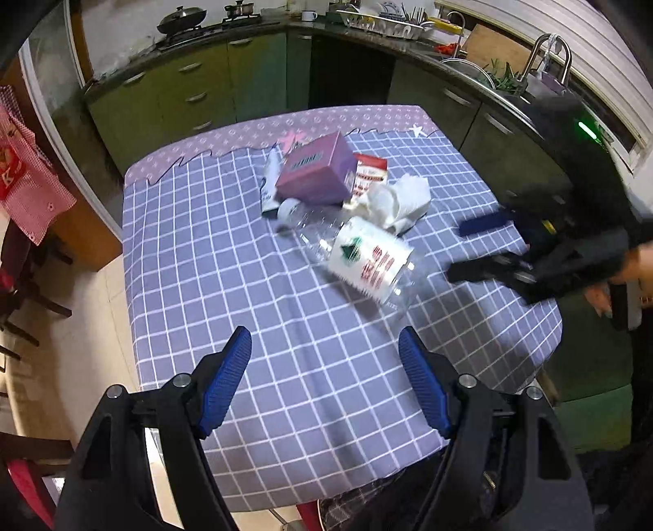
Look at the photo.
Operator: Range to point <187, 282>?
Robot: The camera depth at point <187, 282> is 26.1 centimeters.
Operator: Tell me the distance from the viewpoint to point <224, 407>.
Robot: From where the picture was taken, point <224, 407> is about 7.8 centimeters away.
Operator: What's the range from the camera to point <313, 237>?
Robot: Point <313, 237> is at a depth of 29.9 centimeters.
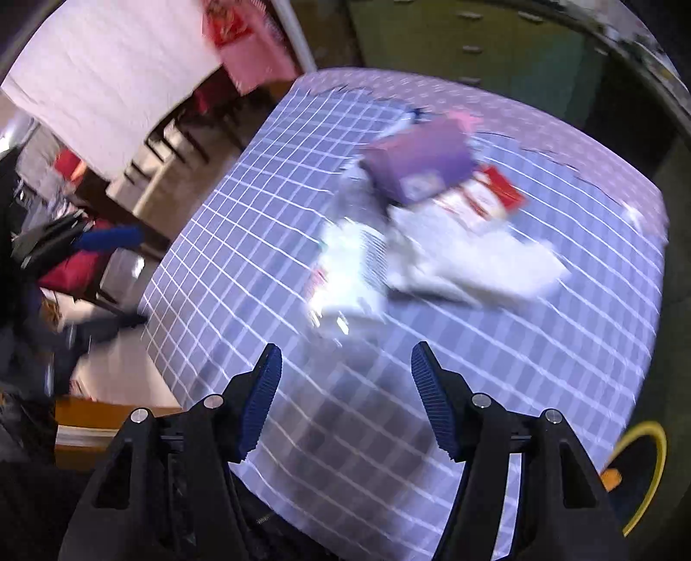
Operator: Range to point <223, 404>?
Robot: The camera depth at point <223, 404> is 7.3 centimeters.
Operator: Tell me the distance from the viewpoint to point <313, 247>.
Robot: From where the picture was taken, point <313, 247> is about 26.5 centimeters away.
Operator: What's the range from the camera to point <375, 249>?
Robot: Point <375, 249> is at a depth of 19.1 centimeters.
